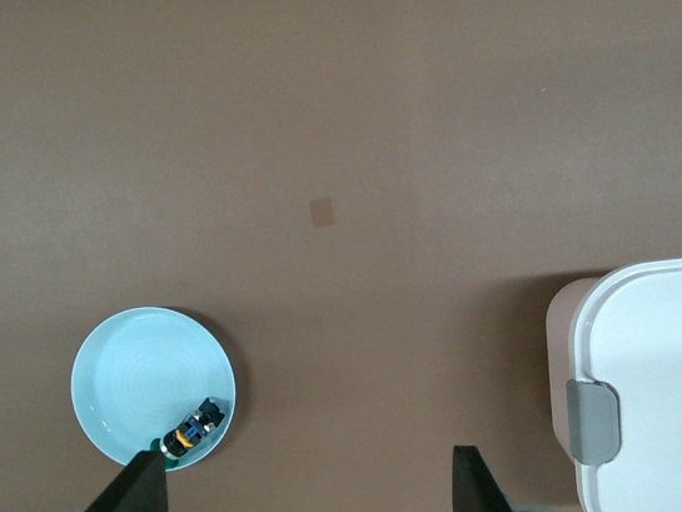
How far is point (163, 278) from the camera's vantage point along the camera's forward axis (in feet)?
1.77

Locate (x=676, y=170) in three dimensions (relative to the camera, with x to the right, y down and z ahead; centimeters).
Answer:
(34.8, -8.8, 50.1)

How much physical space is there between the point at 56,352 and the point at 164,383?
132 millimetres

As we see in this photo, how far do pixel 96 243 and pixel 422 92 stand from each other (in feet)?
1.29

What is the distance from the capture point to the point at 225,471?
1.775ft

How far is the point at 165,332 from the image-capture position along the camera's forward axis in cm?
53.5

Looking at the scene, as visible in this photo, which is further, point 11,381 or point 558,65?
point 11,381

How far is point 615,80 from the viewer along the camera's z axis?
0.50 metres

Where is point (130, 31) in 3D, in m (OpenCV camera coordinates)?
(-0.228, -0.243, 0.533)

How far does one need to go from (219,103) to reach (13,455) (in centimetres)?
47.3

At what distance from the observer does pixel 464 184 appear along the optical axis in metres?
0.52

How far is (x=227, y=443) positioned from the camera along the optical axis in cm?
54.0

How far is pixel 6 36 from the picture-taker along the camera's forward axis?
0.54 meters

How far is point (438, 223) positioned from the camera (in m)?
0.52

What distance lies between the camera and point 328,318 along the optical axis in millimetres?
528

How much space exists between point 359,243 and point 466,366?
6.92 inches

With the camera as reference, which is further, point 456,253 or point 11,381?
point 11,381

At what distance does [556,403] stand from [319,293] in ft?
0.87

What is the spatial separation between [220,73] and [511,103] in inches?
12.19

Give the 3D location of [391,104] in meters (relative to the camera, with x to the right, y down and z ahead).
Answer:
(0.053, -0.159, 0.517)
